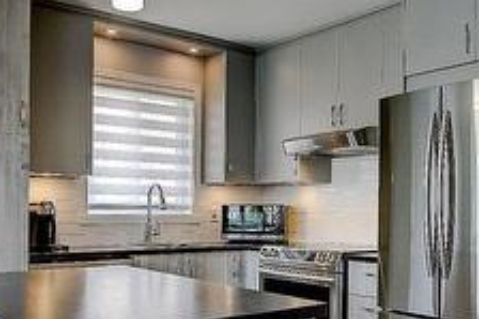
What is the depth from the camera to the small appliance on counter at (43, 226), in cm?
398.8
